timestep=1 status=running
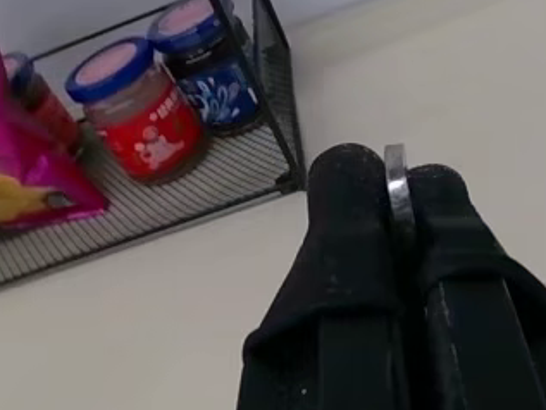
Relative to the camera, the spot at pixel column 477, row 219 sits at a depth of 0.083m.
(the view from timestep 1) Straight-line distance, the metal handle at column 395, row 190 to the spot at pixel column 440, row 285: 0.021m.
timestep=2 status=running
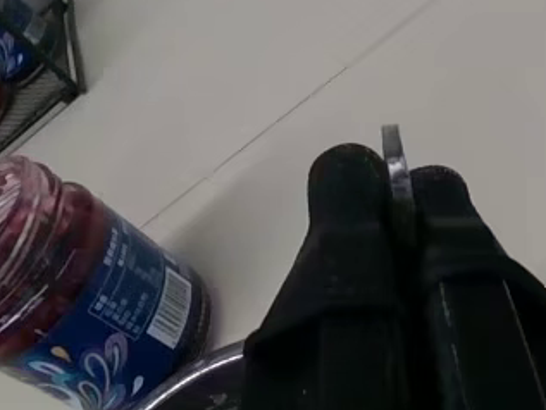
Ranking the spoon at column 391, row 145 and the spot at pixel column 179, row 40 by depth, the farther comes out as the spot at pixel column 179, row 40.
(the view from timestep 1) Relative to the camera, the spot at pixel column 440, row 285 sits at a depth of 0.069m.
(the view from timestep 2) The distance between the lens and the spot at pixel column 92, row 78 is 0.453m.
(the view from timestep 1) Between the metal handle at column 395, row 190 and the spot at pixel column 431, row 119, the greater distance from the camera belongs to the spot at pixel column 431, row 119.
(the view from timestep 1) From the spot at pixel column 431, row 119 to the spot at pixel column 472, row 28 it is 0.105m.
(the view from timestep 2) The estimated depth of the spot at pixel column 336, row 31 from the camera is 0.310m.
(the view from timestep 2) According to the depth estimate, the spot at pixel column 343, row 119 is 0.269m from the camera.
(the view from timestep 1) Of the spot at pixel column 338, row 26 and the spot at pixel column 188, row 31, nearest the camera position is the spot at pixel column 188, row 31.
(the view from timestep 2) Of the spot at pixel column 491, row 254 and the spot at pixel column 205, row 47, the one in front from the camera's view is the spot at pixel column 491, row 254.
